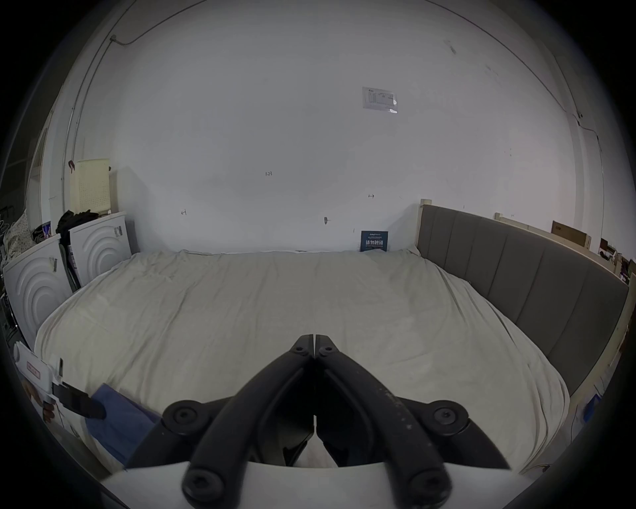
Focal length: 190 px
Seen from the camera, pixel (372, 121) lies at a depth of 92.8 centimeters.
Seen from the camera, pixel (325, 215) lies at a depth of 112.0 centimeters.
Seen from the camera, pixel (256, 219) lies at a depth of 111.8 centimeters.
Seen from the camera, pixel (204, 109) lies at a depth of 85.2 centimeters.
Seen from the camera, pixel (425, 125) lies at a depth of 91.8 centimeters.
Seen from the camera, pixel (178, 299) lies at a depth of 54.8 centimeters.
